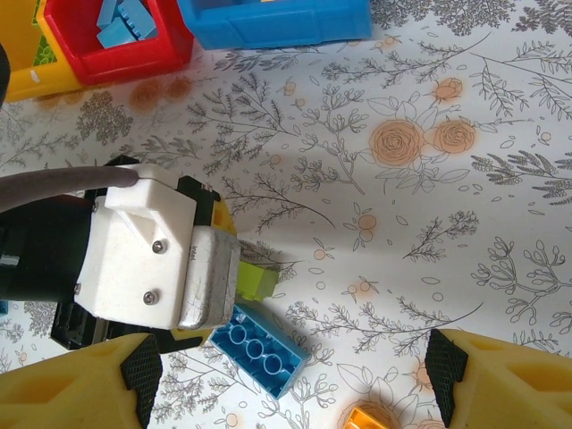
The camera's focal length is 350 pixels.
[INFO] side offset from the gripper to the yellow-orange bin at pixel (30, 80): 10.9 inches to the left.
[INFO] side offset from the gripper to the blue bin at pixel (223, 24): 2.0 inches to the left.
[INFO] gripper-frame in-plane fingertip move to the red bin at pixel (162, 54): 4.5 inches to the left, then 2.8 inches up.
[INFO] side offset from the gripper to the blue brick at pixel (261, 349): 0.8 inches to the left.
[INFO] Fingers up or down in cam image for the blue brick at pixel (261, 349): Down.
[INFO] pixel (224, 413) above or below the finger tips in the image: Below.
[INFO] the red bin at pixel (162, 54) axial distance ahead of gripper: 11.1 inches.
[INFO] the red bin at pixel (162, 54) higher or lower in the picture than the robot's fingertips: Higher.
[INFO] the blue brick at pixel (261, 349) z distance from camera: 9.5 inches.
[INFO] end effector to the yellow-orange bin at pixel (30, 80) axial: 13.0 inches.
